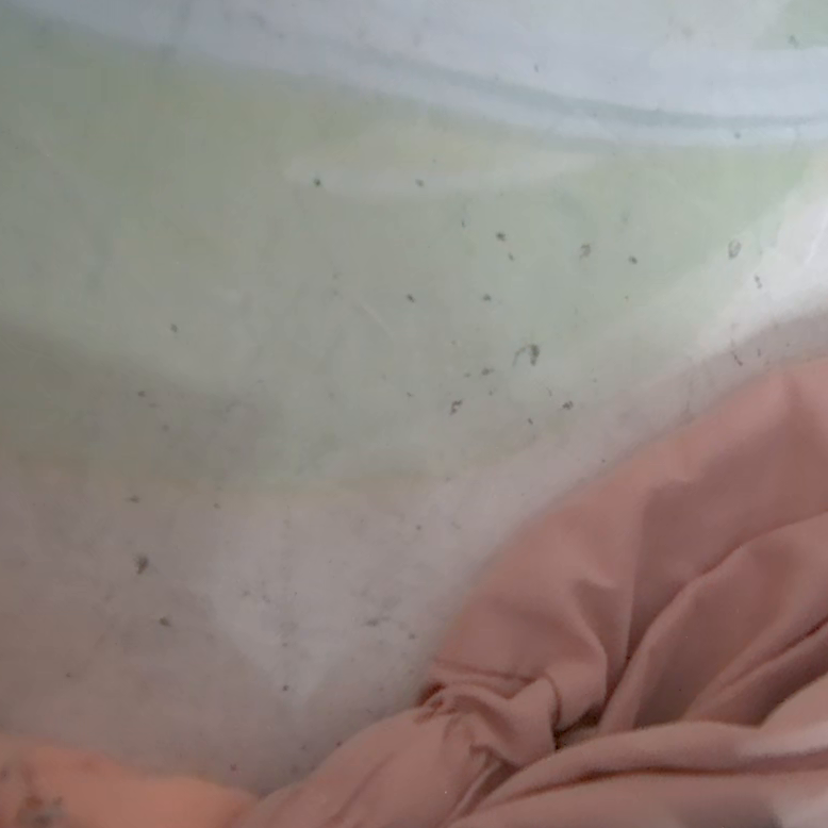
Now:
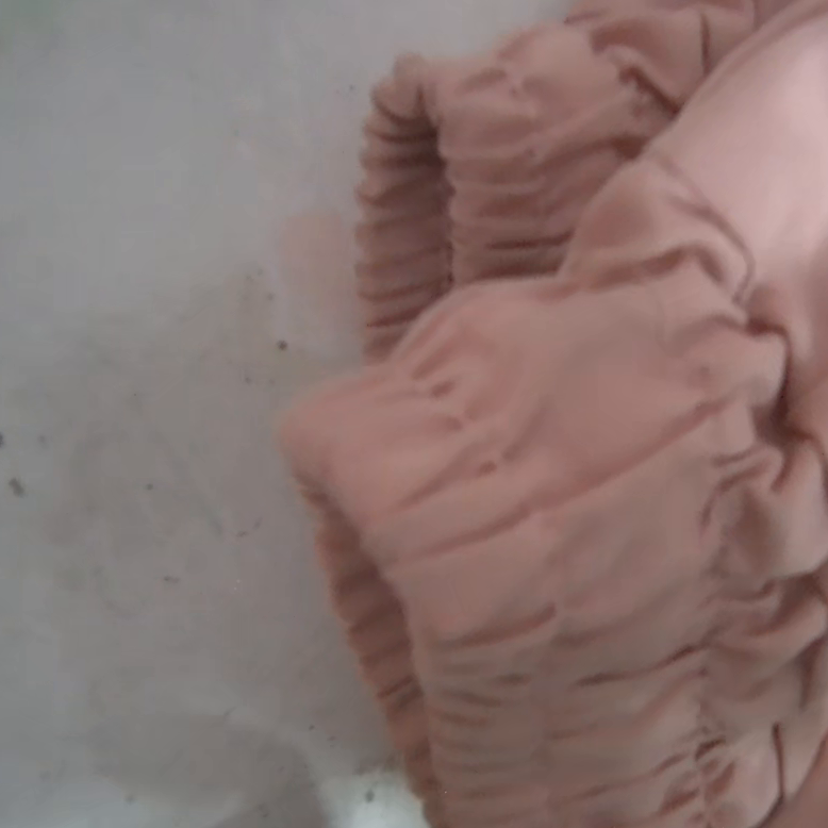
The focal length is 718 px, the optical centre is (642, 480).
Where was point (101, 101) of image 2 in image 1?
[576, 479]
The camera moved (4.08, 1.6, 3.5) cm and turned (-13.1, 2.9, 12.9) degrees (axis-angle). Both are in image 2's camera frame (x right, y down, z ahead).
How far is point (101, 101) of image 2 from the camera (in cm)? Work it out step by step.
In image 1: (576, 479)
Lens distortion: small, but non-square pixels can throw off triangulation
Depth ≈ 8.0 cm
